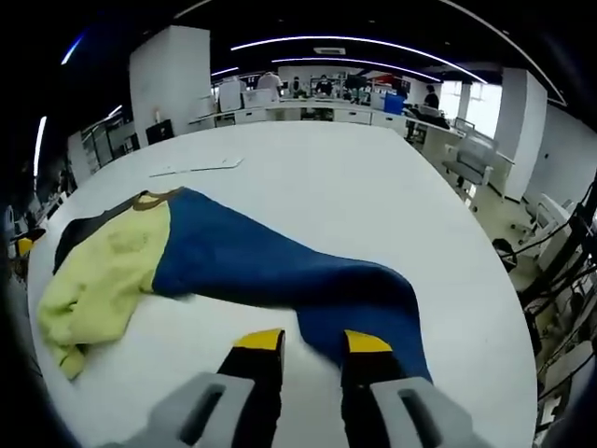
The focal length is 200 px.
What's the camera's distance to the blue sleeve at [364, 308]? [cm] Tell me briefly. Roughly 13.6 cm.
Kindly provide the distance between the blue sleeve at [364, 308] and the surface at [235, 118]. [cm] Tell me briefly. Roughly 246.0 cm in a straight line.
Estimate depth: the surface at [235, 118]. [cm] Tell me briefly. Depth: 188.3 cm.
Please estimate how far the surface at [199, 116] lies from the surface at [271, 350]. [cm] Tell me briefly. Around 290.5 cm, point to point.
